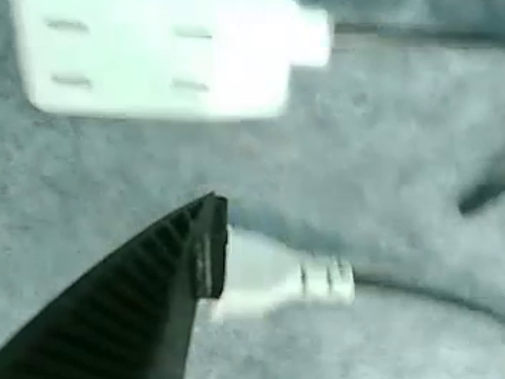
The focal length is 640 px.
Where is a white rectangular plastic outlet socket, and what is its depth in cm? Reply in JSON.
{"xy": [156, 29], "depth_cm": 11.1}
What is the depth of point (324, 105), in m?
0.14
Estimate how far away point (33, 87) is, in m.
0.12
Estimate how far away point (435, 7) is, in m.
0.13
